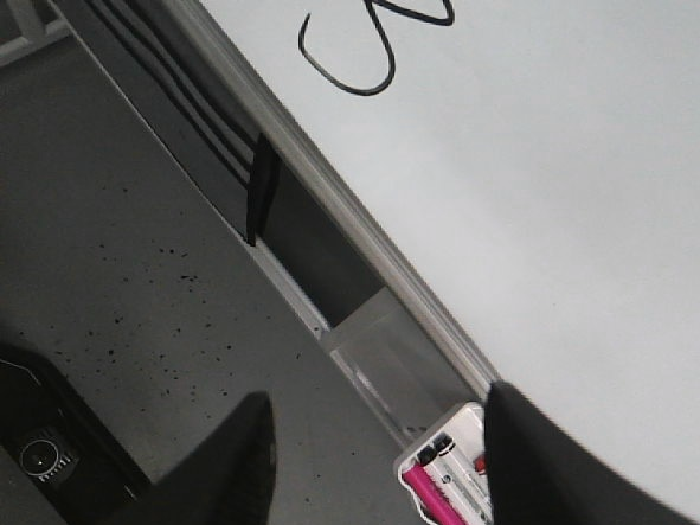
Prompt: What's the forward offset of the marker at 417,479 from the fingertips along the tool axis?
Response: approximately 254 millimeters

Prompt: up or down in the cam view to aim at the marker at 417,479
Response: down

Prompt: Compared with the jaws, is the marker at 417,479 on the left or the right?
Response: right

